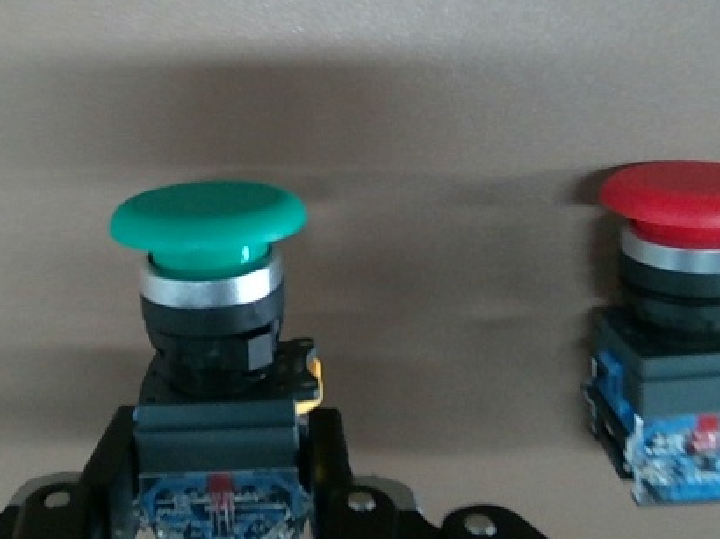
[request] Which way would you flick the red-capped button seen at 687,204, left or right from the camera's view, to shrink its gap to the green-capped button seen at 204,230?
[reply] Left
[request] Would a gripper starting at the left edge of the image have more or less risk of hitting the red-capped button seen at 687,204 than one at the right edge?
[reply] Less
